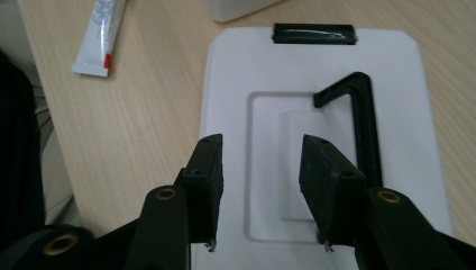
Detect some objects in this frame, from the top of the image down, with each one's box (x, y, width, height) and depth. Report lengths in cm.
1. white tube: [72, 0, 54, 76], 22.5 cm
2. white plastic object: [192, 27, 259, 243], 19.3 cm

